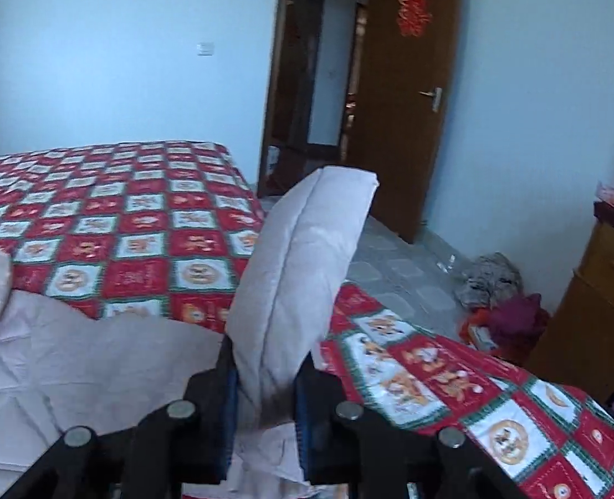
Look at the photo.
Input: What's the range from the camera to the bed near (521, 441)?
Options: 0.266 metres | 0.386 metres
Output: 0.266 metres
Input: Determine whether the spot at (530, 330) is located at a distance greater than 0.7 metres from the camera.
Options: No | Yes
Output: Yes
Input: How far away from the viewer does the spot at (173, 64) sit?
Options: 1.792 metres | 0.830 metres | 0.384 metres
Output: 1.792 metres
